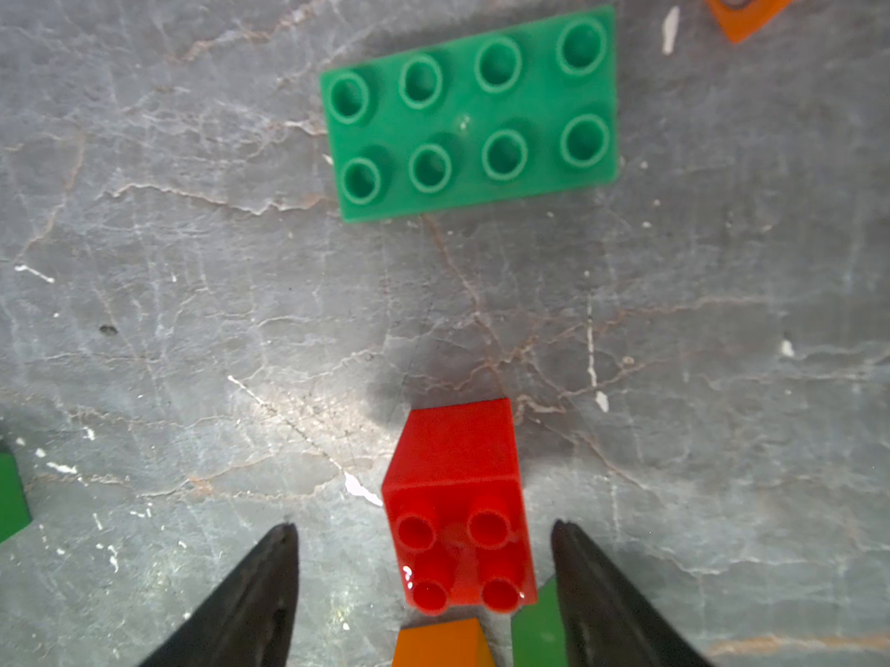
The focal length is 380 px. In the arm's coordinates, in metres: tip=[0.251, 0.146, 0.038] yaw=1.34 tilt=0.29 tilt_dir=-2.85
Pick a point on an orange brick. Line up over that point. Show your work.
Orange brick: at (441, 643)
Where the gripper would land: (428, 544)
Error right in the image ≈ 0.001 m
Error up in the image ≈ -0.060 m
Image right, in the arm's axes = (cos(yaw), sin(yaw)) = (cos(1.34), sin(1.34)) = (0.229, 0.973)
Image up, in the arm's axes = (-sin(yaw), cos(yaw)) = (-0.973, 0.229)
Move = error right × image right + error up × image up = 0.001 × (0.229, 0.973) + (-0.060) × (-0.973, 0.229) = (0.059, -0.013) m
Goal = tip + move = (0.251, 0.146) + (0.059, -0.013) = (0.310, 0.133) m
Length of the move = √(0.059² + (-0.013)²) = 0.060 m
Already lined up (within 0.02 m)? 0.060 ≥ 0.02, so no
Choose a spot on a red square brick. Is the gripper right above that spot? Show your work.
Red square brick: at (455, 459)
Where the gripper would land: (428, 544)
Error right in the image ≈ 0.006 m
Error up in the image ≈ 0.021 m
Image right, in the arm's axes = (cos(yaw), sin(yaw)) = (cos(1.34), sin(1.34)) = (0.229, 0.973)
Image up, in the arm's axes = (-sin(yaw), cos(yaw)) = (-0.973, 0.229)
Move = error right × image right + error up × image up = 0.006 × (0.229, 0.973) + 0.021 × (-0.973, 0.229) = (-0.019, 0.011) m
Goal = tip + move = (0.251, 0.146) + (-0.019, 0.011) = (0.232, 0.157) m
Length of the move = √((-0.019)² + 0.011²) = 0.022 m
Lined up (within 0.02 m)? 0.022 ≥ 0.02, so no
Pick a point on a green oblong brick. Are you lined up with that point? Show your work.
Green oblong brick: at (472, 113)
Where the gripper would land: (428, 544)
Error right in the image ≈ 0.007 m
Error up in the image ≈ 0.095 m
Image right, in the arm's axes = (cos(yaw), sin(yaw)) = (cos(1.34), sin(1.34)) = (0.229, 0.973)
Image up, in the arm's axes = (-sin(yaw), cos(yaw)) = (-0.973, 0.229)
Move = error right × image right + error up × image up = 0.007 × (0.229, 0.973) + 0.095 × (-0.973, 0.229) = (-0.091, 0.029) m
Goal = tip + move = (0.251, 0.146) + (-0.091, 0.029) = (0.160, 0.175) m
Length of the move = √((-0.091)² + 0.029²) = 0.096 m
Lined up (within 0.02 m)? 0.096 ≥ 0.02, so no
